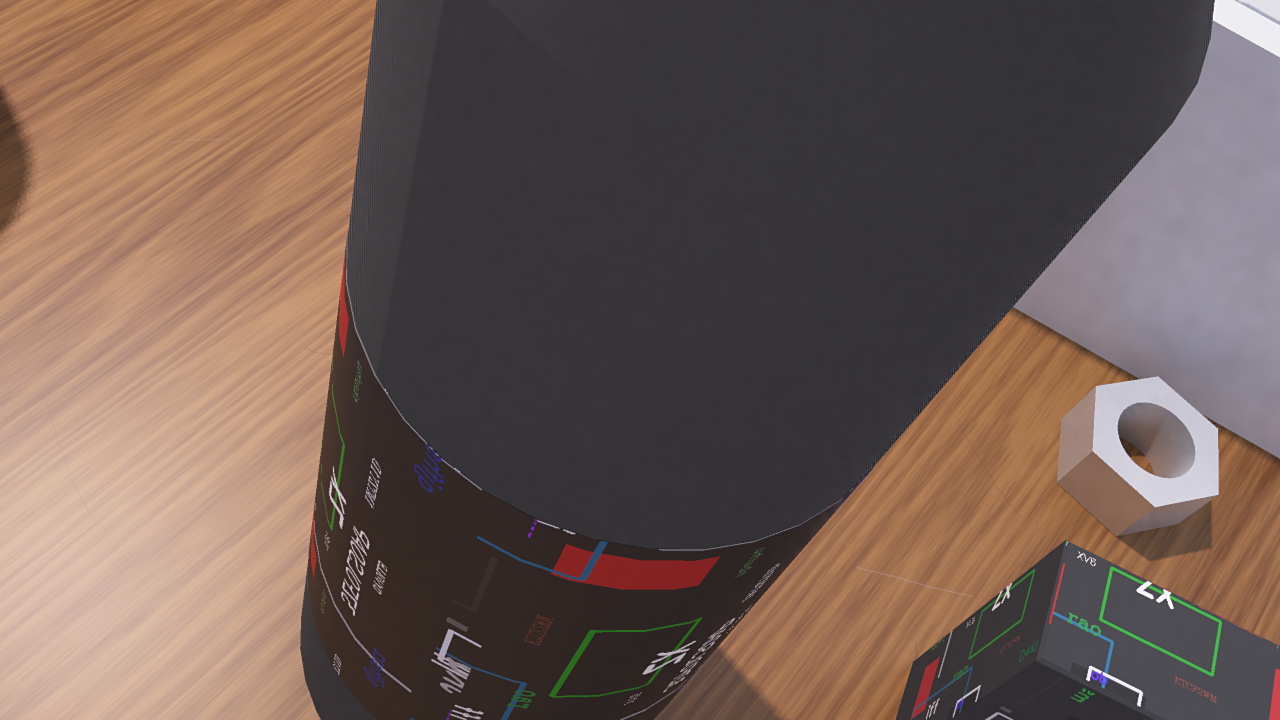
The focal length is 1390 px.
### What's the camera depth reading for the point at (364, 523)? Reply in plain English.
The camera is 22.3 cm from the point at (364, 523).

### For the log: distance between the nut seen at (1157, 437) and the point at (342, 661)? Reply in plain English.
About 25.3 cm, straight-line.

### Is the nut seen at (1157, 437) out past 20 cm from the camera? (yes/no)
yes

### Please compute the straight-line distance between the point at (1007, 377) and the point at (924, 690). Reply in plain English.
~11.6 cm

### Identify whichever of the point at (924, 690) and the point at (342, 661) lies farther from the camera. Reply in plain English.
The point at (924, 690) is more distant.

